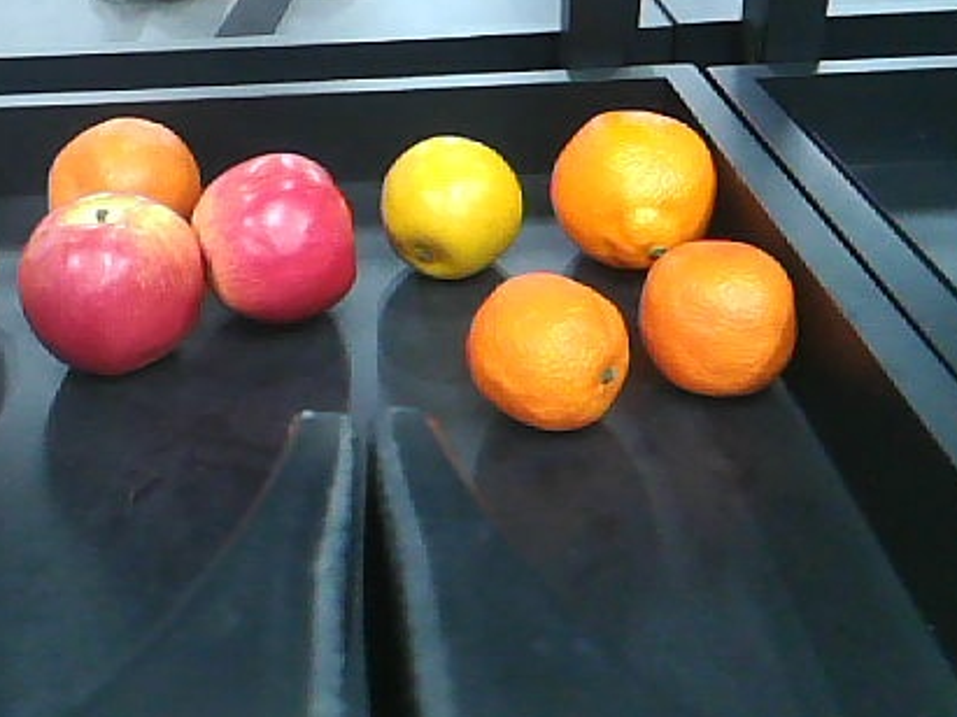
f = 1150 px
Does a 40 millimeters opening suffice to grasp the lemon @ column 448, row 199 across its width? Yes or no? No
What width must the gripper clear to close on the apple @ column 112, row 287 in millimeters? 94 millimeters
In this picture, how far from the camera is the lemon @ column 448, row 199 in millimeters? 650 millimeters
